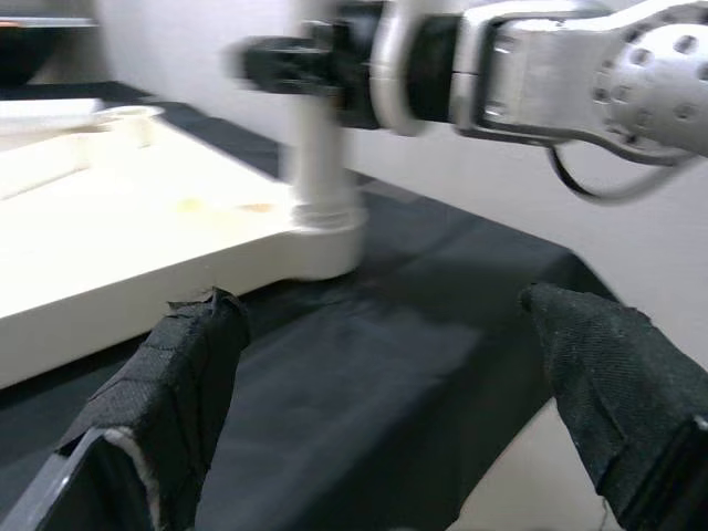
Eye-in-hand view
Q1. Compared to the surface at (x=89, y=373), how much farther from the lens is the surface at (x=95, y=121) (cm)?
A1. about 26.2 centimetres

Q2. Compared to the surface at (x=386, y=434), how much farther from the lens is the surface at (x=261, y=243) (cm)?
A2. about 7.8 centimetres

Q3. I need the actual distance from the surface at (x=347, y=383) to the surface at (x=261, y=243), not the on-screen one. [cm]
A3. about 10.9 centimetres

